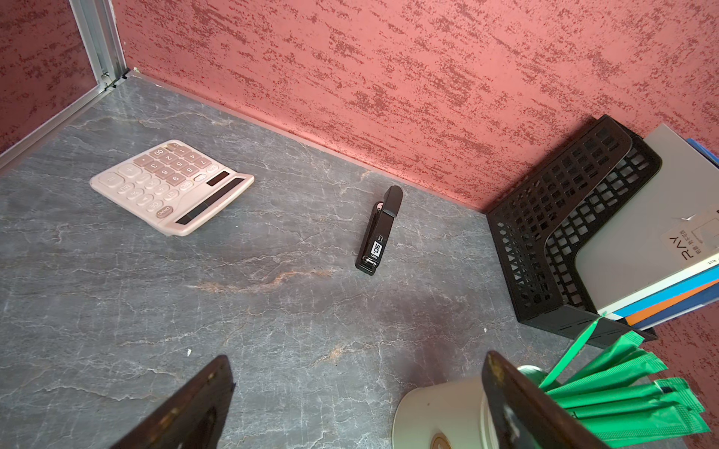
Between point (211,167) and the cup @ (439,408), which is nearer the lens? The cup @ (439,408).
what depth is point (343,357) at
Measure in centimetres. Approximately 31.1 cm.
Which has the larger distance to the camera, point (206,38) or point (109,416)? Point (206,38).
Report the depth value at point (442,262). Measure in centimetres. Approximately 47.5 cm.
